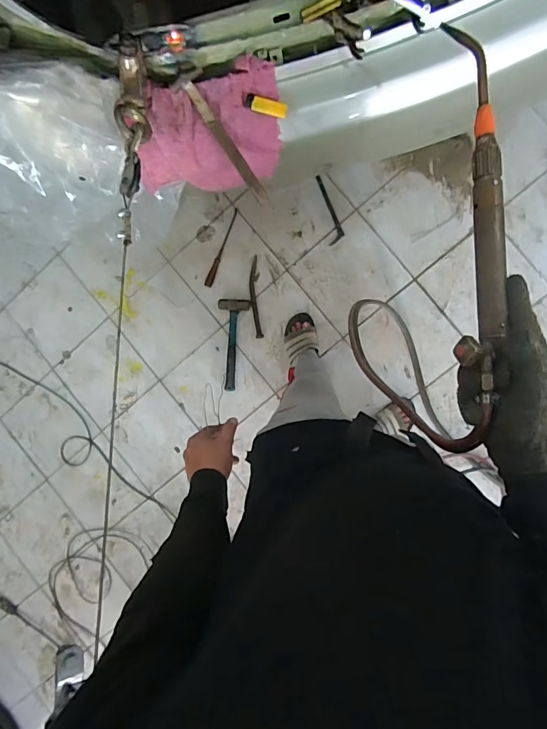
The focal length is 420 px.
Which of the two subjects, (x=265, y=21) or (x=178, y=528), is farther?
(x=265, y=21)

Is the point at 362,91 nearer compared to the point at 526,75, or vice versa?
the point at 362,91

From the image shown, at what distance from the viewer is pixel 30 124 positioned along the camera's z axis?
0.848 m

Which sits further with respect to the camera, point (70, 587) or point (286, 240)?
point (70, 587)

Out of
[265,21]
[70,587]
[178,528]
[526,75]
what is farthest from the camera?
[70,587]

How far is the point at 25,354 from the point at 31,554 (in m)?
0.822

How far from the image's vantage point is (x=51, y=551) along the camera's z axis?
1.703 m

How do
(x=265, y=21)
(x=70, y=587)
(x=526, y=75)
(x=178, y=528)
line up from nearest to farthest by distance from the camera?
(x=178, y=528)
(x=265, y=21)
(x=526, y=75)
(x=70, y=587)

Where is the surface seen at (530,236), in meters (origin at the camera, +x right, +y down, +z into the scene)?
(0.867, -0.429, 1.386)

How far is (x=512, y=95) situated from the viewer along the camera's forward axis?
1.372 metres

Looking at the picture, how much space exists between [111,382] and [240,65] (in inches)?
47.37

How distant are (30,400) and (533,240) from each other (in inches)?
77.03

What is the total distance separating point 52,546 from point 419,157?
2026mm

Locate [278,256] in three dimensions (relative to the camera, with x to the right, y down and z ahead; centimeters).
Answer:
(1.9, -38.6, 151.5)

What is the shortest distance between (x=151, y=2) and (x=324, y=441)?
1185mm

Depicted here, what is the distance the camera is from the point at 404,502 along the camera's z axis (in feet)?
1.358

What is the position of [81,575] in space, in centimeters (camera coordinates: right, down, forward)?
(-77.2, 85.3, 168.0)

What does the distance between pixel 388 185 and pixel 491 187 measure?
3.868 ft

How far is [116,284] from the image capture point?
1625 mm

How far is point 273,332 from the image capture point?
1506mm

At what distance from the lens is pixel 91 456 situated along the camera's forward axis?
5.479 feet

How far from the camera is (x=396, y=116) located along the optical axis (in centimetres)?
135.5

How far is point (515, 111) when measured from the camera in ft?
4.576
